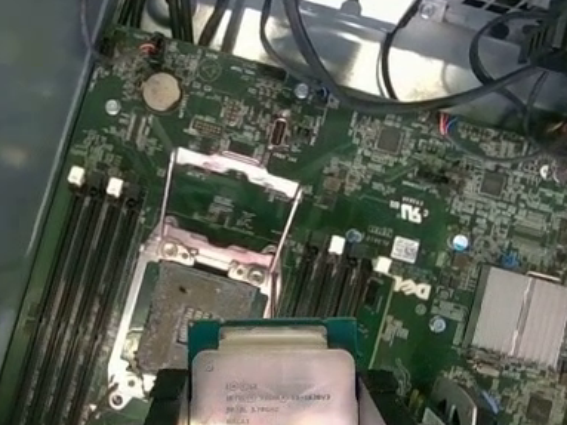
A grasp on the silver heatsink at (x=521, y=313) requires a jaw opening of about 4.6 cm.
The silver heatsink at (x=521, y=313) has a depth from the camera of 29.4 cm.
